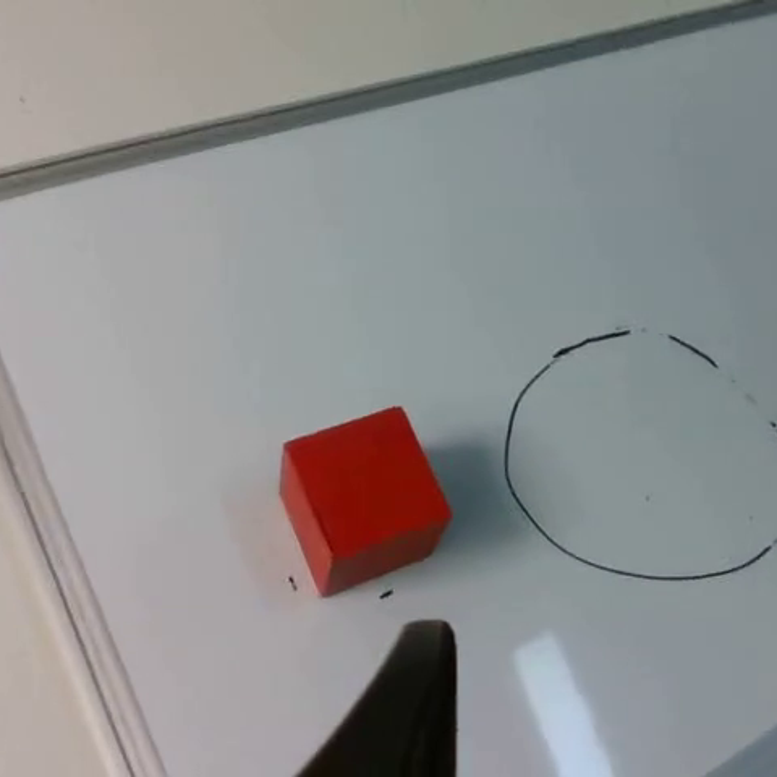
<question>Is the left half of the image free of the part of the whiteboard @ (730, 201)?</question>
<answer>Yes.</answer>
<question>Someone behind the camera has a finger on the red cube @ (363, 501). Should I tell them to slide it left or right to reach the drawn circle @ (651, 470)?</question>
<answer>Right.</answer>
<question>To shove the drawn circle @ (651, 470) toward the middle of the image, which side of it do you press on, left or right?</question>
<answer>Right.</answer>
